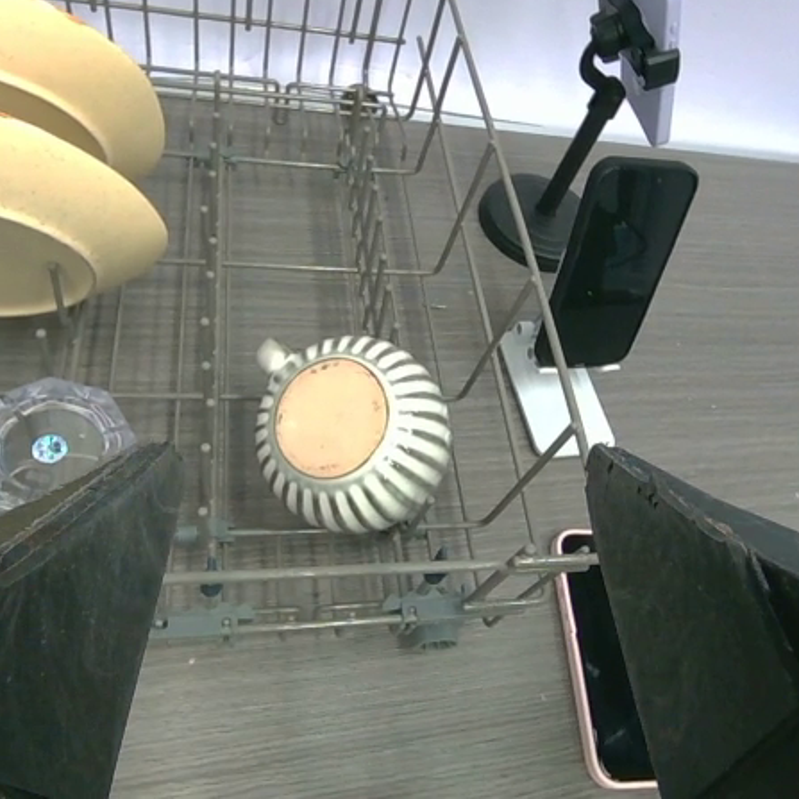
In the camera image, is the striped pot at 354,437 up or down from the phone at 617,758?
Up
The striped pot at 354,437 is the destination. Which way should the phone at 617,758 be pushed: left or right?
Left
